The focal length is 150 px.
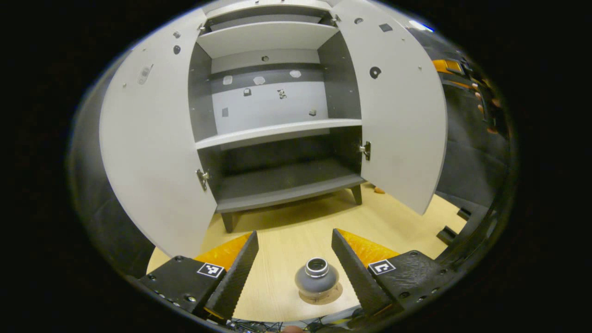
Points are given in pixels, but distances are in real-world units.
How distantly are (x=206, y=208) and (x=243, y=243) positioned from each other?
0.236 meters

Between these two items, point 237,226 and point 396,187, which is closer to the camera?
point 396,187

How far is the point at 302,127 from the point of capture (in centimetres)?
33.1

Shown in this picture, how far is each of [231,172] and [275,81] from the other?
0.466 metres

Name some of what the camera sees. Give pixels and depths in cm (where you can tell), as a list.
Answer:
- table (286, 259): 30.1 cm
- coaster (321, 296)
- bottle (317, 276)

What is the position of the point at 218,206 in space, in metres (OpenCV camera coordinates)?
(-0.205, 0.113, 0.349)

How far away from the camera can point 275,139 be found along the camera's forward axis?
564 millimetres

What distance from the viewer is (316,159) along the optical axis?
1.949 ft

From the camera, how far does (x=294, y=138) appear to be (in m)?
0.578

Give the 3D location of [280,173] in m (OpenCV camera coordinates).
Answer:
(-0.052, 0.014, 0.515)

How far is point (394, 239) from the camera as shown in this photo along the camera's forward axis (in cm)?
29.0

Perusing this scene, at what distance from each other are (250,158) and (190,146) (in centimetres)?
31.2

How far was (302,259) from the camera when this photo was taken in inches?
11.65

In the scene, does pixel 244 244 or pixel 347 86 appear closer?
pixel 244 244

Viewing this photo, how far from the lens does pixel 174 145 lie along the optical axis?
0.656 ft

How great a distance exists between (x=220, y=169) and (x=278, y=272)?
1.385 feet

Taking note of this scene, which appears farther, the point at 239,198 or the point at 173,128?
the point at 239,198

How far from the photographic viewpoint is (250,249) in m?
0.112
